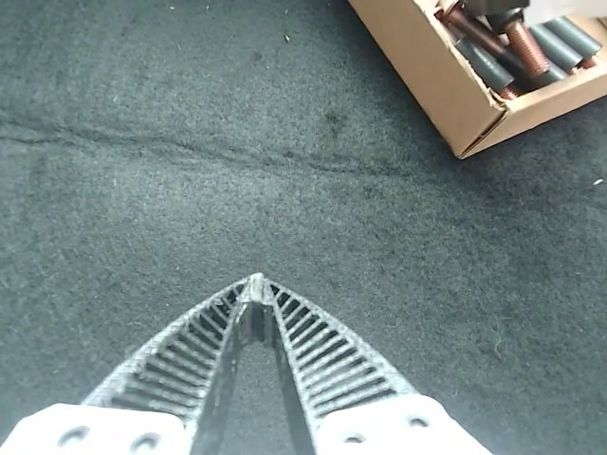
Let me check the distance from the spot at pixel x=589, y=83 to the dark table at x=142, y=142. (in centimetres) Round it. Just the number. 19
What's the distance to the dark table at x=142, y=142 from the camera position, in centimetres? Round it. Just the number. 19
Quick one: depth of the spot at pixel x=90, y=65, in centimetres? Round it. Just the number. 20
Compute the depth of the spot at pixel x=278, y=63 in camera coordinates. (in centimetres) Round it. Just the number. 21
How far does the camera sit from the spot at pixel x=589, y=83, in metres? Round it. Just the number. 0.18
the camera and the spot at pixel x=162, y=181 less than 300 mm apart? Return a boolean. true
